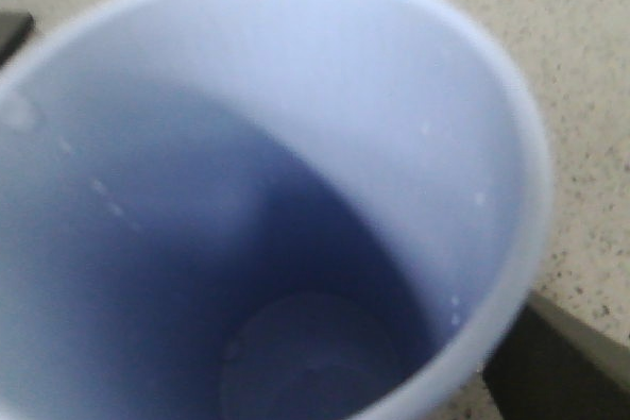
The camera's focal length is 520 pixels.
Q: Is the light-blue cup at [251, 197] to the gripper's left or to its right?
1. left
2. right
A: 1
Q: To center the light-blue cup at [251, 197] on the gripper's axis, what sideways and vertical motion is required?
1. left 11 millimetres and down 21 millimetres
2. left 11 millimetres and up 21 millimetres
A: 2
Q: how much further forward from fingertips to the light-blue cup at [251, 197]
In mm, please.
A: 20 millimetres
